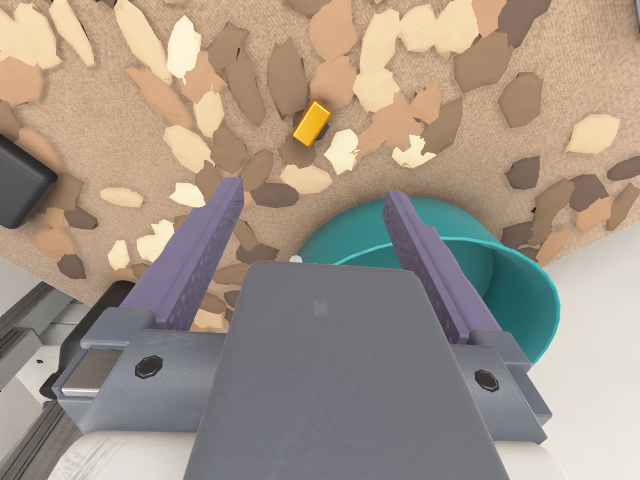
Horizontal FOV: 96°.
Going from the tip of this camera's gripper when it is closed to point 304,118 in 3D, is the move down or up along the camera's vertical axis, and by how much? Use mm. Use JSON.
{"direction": "up", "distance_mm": 113}

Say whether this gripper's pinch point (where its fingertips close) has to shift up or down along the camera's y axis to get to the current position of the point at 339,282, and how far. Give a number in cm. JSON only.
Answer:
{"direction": "down", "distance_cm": 3.1}

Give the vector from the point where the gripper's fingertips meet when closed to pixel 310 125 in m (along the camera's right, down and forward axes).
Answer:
(-0.008, -0.107, 0.164)

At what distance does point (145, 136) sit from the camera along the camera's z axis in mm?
360

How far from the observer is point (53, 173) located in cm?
37.6

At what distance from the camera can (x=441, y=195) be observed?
412 mm

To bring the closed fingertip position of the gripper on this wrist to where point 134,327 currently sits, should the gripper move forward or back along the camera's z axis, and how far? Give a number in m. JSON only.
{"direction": "back", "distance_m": 0.097}

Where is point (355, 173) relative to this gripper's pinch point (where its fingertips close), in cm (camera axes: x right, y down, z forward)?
(5.1, -6.6, 22.4)

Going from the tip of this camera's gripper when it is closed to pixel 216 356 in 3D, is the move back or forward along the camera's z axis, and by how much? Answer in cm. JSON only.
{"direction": "back", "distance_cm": 10.9}

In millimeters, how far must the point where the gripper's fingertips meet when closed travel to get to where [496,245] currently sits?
225

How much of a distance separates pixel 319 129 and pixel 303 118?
0.02m

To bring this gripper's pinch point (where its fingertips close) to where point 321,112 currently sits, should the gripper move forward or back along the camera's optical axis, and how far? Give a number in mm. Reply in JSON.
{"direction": "forward", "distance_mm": 156}

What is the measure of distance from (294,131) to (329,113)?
0.04 m

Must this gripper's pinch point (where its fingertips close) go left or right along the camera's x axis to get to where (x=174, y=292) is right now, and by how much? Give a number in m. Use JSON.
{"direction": "left", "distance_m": 0.040}

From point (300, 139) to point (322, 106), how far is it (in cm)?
4.4

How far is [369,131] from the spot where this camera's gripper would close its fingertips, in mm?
229

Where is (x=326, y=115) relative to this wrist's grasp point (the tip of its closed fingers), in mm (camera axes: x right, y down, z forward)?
(10, -116, 158)

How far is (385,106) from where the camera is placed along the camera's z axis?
0.34 m

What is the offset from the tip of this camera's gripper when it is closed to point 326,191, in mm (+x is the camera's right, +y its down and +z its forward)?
(12, -44, 239)

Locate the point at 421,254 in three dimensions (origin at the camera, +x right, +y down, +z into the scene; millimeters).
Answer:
(40, 6, 114)
